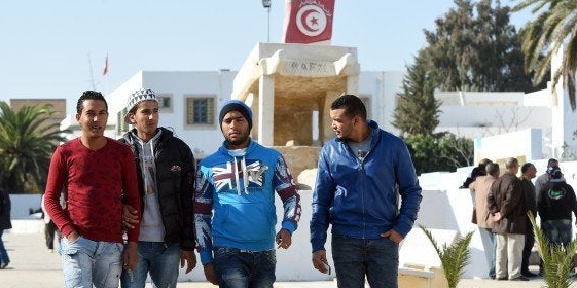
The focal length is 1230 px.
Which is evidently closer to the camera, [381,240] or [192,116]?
[381,240]

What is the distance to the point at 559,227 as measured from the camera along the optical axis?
17.2 m

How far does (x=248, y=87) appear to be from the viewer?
22011 mm

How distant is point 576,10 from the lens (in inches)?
1237

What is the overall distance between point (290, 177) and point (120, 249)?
1.08 metres

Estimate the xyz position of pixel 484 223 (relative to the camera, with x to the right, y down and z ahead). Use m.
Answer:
(2.72, 1.10, 17.04)

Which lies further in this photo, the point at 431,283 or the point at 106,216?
the point at 431,283

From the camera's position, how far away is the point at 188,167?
758cm

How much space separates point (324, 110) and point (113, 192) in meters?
14.9

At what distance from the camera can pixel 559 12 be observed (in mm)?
31590

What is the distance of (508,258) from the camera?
16601 millimetres

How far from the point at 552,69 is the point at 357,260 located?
4330 cm

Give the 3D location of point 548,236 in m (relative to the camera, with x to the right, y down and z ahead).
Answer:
(3.65, 1.29, 17.26)

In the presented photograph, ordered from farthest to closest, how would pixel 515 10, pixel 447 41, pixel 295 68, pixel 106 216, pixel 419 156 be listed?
pixel 447 41 → pixel 419 156 → pixel 515 10 → pixel 295 68 → pixel 106 216

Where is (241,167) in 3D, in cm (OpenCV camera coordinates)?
(-27, 13, 712)

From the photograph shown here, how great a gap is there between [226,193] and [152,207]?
1.91 ft

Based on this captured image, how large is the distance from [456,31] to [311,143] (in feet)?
189

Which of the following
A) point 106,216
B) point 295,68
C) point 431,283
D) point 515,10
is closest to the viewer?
point 106,216

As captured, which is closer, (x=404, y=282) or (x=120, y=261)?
(x=120, y=261)

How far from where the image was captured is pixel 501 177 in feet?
54.6

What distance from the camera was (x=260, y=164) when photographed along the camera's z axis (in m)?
7.14

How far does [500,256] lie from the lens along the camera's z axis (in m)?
16.7

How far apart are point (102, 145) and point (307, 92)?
1479cm
